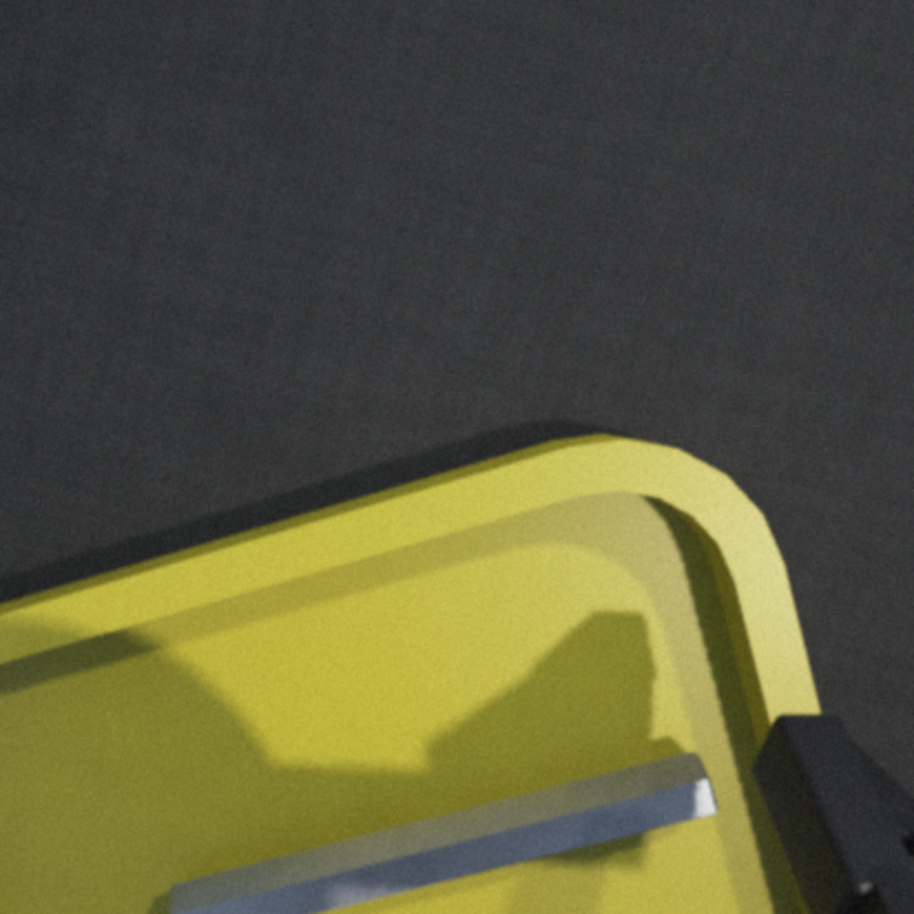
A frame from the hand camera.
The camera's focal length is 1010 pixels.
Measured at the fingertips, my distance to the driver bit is 1.2 inches.
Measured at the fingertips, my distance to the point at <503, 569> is 1.3 inches.
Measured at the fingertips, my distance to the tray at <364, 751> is 1.1 inches.
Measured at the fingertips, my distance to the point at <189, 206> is 2.6 inches.
